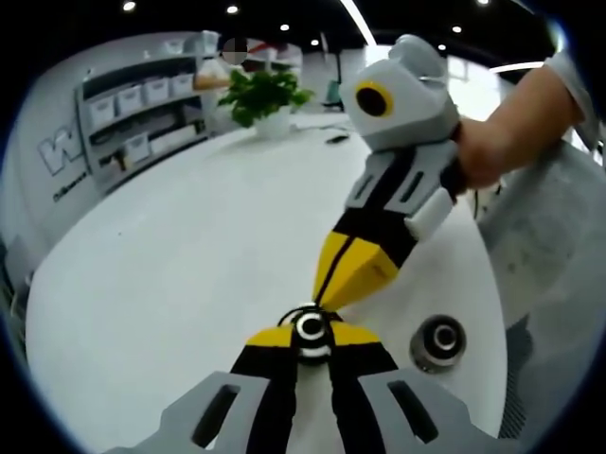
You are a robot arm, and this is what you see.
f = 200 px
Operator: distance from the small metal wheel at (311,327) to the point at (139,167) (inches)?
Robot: 87.6 in.
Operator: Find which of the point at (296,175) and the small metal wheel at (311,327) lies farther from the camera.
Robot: The point at (296,175).
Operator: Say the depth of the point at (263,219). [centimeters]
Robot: 25.8 cm.
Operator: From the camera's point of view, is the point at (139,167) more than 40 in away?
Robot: Yes.
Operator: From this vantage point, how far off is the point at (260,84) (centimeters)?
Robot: 55.6 cm.
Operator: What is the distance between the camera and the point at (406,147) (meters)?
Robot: 0.127 m.
